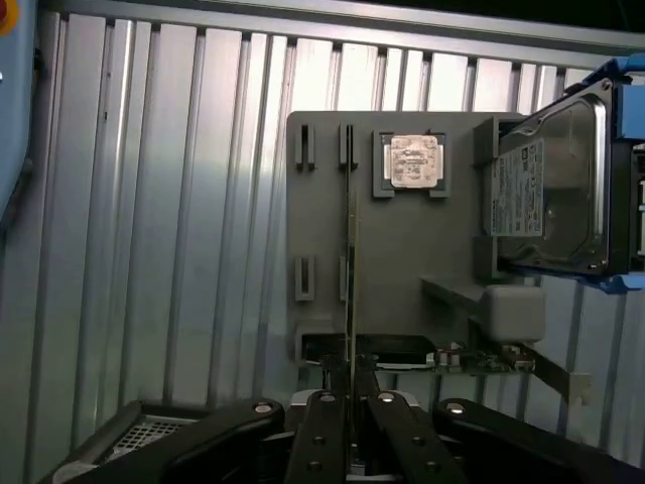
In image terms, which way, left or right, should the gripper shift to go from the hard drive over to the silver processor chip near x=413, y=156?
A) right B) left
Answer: B)
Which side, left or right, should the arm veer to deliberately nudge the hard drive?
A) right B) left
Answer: A)
